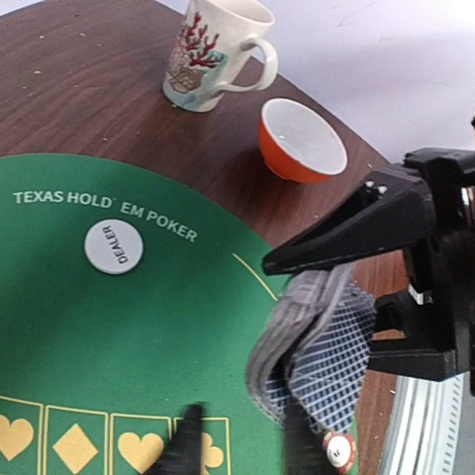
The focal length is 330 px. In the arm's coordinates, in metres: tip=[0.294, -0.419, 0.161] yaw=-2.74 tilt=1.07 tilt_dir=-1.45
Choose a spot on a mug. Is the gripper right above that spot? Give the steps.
Mug: pixel (222, 30)
Going straight down, the gripper lands at: (153, 424)
Offset right in the picture ≈ -0.014 m, ignoring height (the point only appears right of the landing spot because of the viewpoint)
Offset up in the picture ≈ 0.321 m
Picture right, in the arm's axes = (cos(yaw), sin(yaw)) = (cos(-2.74), sin(-2.74)) = (-0.920, -0.391)
Picture up, in the arm's axes = (-sin(yaw), cos(yaw)) = (0.391, -0.920)
Move = offset right × picture right + offset up × picture up = -0.014 × (-0.920, -0.391) + 0.321 × (0.391, -0.920) = (0.138, -0.290) m
Goal = tip + move = (0.294, -0.419) + (0.138, -0.290) = (0.432, -0.709) m
Length of the move = √(0.138² + (-0.290)²) = 0.321 m
Lined up (within 0.02 m)? 0.321 ≥ 0.02, so no
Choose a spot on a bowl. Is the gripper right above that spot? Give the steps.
Bowl: pixel (303, 148)
Going straight down, the gripper lands at: (153, 424)
Offset right in the picture ≈ 0.139 m
Offset up in the picture ≈ 0.316 m
Picture right, in the arm's axes = (cos(yaw), sin(yaw)) = (cos(-2.74), sin(-2.74)) = (-0.920, -0.391)
Picture up, in the arm's axes = (-sin(yaw), cos(yaw)) = (0.391, -0.920)
Move = offset right × picture right + offset up × picture up = 0.139 × (-0.920, -0.391) + 0.316 × (0.391, -0.920) = (-0.004, -0.345) m
Goal = tip + move = (0.294, -0.419) + (-0.004, -0.345) = (0.290, -0.764) m
Length of the move = √((-0.004)² + (-0.345)²) = 0.345 m
Lined up (within 0.02 m)? 0.345 ≥ 0.02, so no
